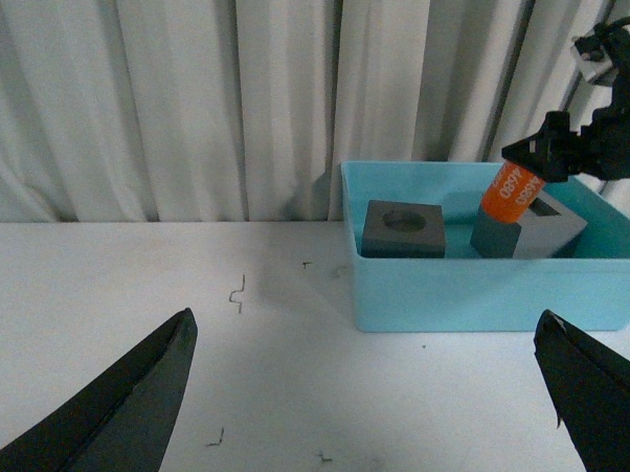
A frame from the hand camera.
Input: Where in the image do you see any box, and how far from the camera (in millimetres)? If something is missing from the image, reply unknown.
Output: <487, 284>, 401 millimeters
